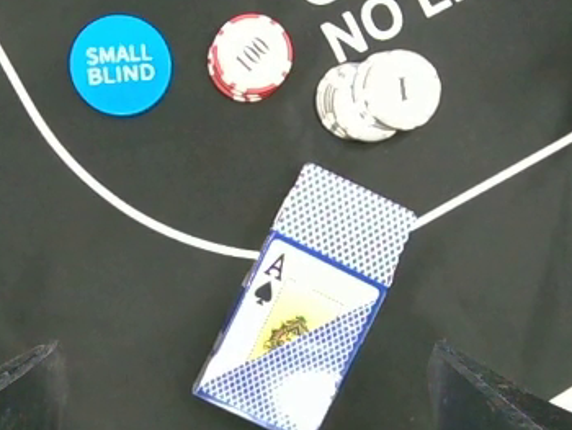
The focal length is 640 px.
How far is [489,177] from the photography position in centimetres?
35.3

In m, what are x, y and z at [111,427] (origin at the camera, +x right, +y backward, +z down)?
(-0.090, -0.320, 0.110)

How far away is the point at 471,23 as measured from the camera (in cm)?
35.8

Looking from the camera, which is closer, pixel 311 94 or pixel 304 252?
pixel 304 252

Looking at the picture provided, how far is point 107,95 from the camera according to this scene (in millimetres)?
331

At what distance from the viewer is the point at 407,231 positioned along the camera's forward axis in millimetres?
326

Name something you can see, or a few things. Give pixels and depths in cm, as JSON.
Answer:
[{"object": "blue deck box", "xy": [306, 306], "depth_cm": 31.6}, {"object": "red chip", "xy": [250, 56], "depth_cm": 33.3}]

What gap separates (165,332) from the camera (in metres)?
0.327

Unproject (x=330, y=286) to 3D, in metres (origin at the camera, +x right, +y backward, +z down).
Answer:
(0.022, -0.318, 0.036)

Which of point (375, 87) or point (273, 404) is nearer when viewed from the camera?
point (273, 404)

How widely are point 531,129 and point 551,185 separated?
32 millimetres

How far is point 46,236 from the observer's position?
32.5 centimetres

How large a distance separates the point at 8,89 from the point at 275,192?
0.475ft

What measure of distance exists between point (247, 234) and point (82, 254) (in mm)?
85

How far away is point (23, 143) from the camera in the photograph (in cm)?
32.7

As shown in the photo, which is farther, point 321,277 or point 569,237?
point 569,237

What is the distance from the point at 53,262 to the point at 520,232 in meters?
0.250

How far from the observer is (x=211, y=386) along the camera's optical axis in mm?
308
